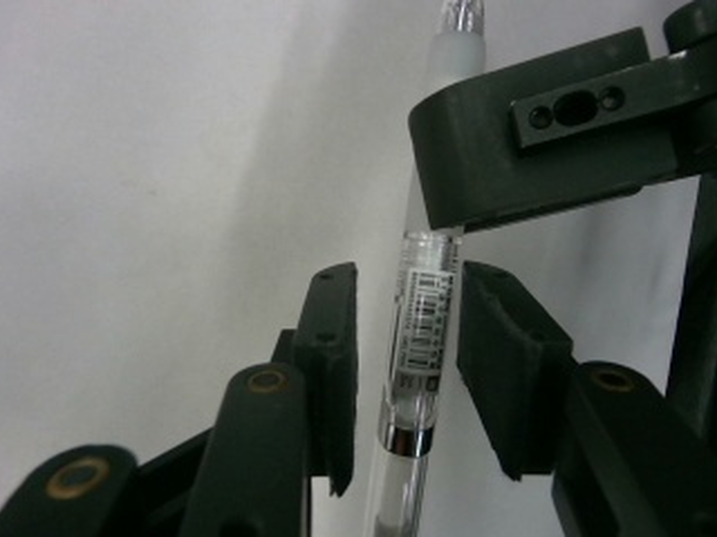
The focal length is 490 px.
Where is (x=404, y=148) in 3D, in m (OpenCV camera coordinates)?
(0.016, -0.042, 0.169)

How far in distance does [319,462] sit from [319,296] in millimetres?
29

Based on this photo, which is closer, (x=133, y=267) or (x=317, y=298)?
(x=317, y=298)

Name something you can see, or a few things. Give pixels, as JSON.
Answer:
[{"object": "clear pen", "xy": [422, 325]}]

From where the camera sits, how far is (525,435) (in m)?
0.076

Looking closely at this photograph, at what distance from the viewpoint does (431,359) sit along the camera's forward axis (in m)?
0.094

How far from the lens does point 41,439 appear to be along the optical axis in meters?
0.150

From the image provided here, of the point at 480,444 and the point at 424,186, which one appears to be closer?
the point at 424,186

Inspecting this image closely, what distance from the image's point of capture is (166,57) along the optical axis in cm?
16.6

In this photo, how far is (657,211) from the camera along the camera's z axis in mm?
174

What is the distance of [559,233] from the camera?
170 mm

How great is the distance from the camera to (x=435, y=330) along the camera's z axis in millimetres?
94

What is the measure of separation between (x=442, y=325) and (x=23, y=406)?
5.34 inches

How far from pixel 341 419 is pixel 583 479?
0.119 feet

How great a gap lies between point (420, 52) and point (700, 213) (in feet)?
0.635

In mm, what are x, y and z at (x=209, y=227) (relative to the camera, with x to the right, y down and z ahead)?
(-49, -14, 161)

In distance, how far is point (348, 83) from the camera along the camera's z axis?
17.0 cm
